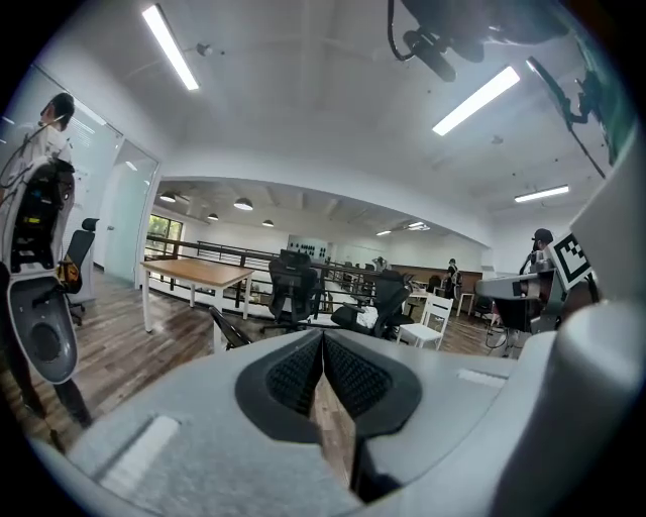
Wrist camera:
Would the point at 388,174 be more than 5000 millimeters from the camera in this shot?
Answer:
no
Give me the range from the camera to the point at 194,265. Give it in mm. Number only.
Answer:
1537
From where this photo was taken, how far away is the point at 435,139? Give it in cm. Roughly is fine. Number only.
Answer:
217
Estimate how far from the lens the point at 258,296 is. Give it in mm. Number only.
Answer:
2536
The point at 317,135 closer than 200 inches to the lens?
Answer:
yes
